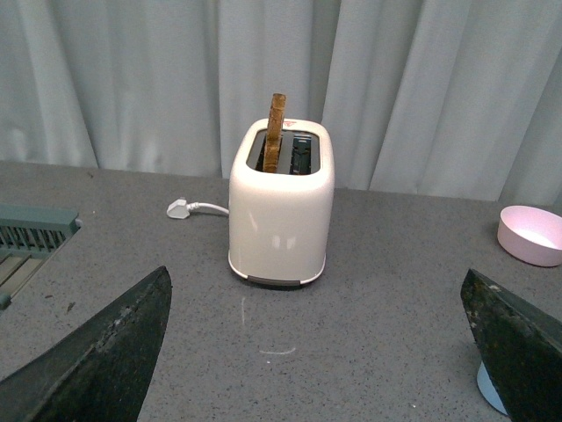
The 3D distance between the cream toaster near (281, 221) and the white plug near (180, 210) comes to 10.0 inches.
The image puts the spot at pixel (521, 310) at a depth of 3.1 inches.
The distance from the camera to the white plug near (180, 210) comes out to 23.6 inches.
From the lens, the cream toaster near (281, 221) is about 16.3 inches away.
